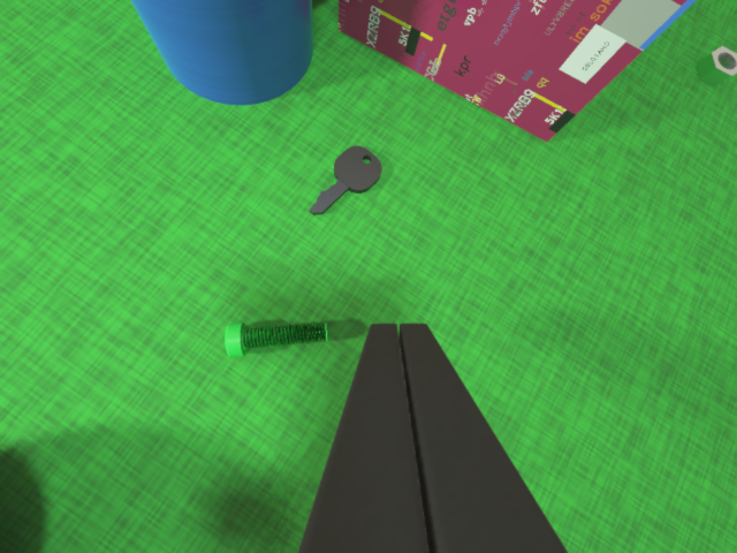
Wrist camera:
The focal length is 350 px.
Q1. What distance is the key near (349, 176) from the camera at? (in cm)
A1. Around 15.3 centimeters.

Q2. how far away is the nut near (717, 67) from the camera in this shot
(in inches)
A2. It's roughly 7.3 inches from the lens.

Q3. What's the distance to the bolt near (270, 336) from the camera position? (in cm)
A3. 12.9 centimeters or so.

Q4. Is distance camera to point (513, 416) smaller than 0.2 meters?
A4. yes

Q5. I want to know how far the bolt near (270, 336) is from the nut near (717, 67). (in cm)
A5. Around 26.1 centimeters, point to point.

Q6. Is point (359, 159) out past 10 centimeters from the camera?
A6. yes

